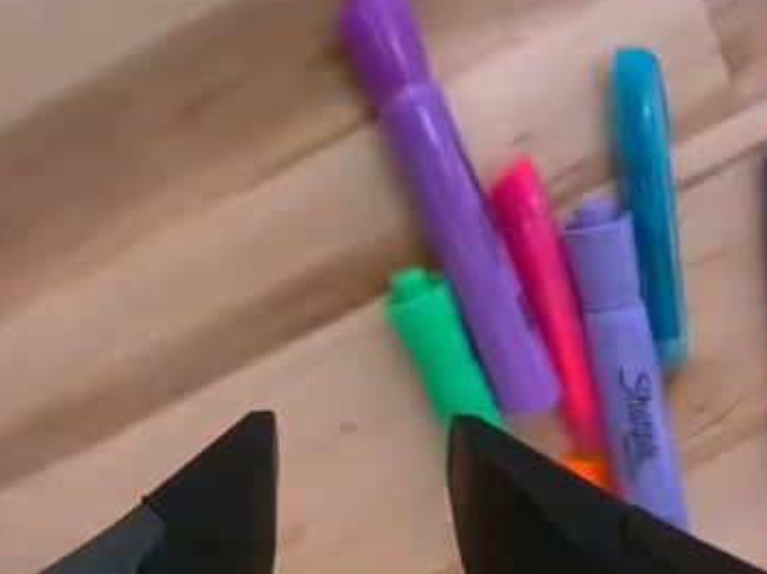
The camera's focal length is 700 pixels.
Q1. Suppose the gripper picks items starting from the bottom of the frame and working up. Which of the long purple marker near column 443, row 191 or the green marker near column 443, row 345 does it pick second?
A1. the long purple marker

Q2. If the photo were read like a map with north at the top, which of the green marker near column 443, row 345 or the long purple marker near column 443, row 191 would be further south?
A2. the green marker

